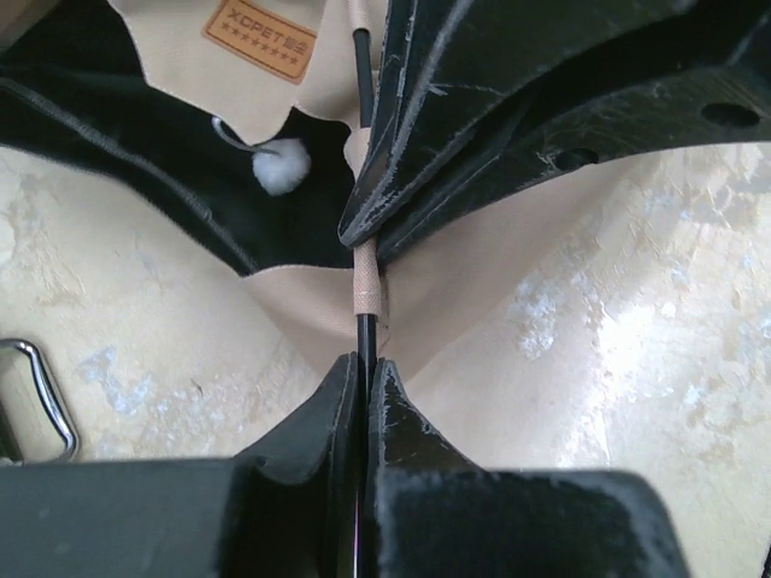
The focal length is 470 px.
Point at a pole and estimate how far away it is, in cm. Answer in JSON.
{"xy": [363, 337], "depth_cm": 14.0}
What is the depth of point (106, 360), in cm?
33.8
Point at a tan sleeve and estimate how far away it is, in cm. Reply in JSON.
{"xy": [368, 279], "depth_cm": 14.0}
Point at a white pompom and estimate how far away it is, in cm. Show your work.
Position in the image: (281, 165)
Endpoints: (257, 178), (307, 152)
Size in pixels = √((307 - 257)² + (178 - 152)²) = 56 px
Actual size ≈ 3.4 cm
Distance from the camera = focal length · actual size / size in pixels = 470 · 3.4 / 56 = 28.5 cm
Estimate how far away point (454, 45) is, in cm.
7.7
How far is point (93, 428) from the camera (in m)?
0.326
